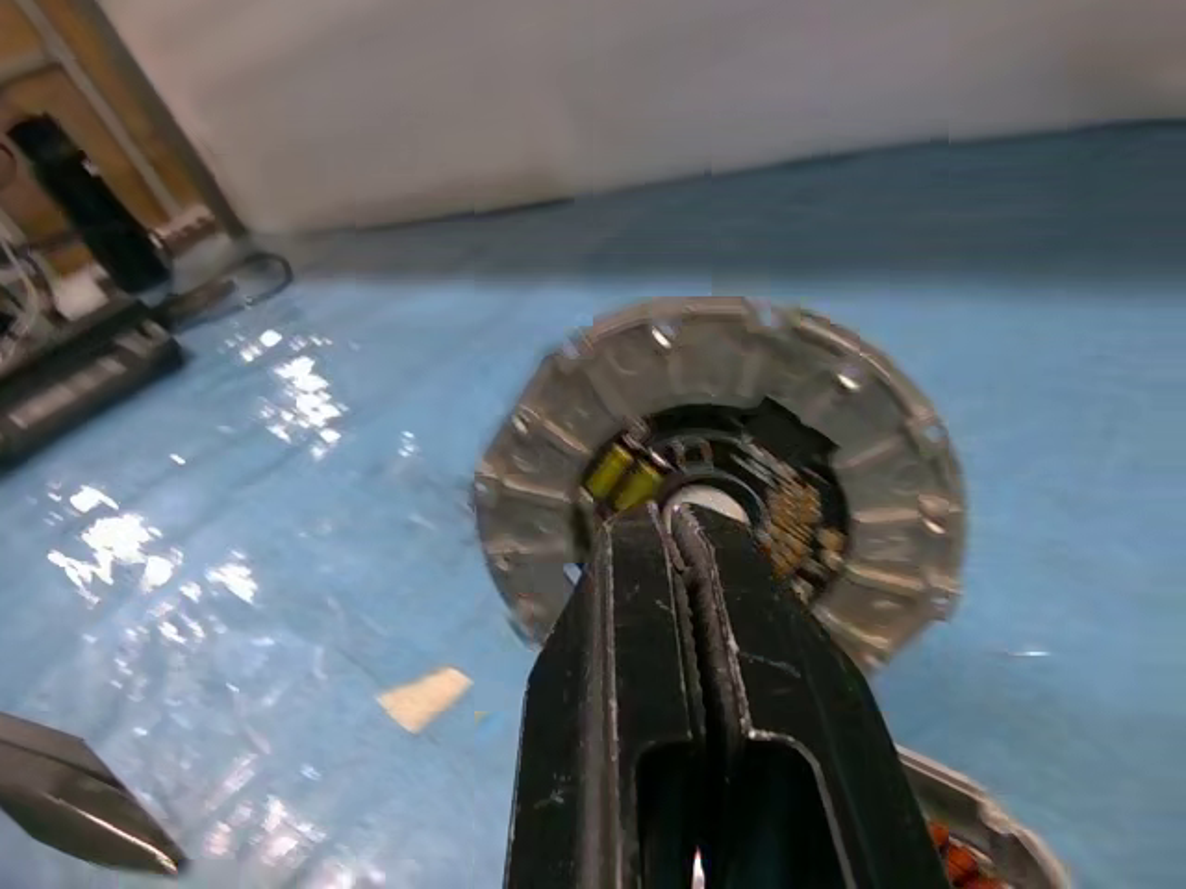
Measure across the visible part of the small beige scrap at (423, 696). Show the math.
Real size ≈ 2.6 cm
Edges: (393, 718), (459, 670)
Size in pixels = √((459 − 393)² + (718 − 670)²) = 82 px
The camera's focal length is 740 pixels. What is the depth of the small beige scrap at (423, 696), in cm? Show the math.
Distance = focal length × real size / size in pixels = 740 × 2.6 / 82 = 23.5 cm
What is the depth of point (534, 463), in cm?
11.7
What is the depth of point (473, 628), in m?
0.273
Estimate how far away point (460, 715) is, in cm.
23.8
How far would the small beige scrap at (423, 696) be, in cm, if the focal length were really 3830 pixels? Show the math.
Distance = focal length × real size / size in pixels = 3830 × 2.6 / 82 = 121.4 cm
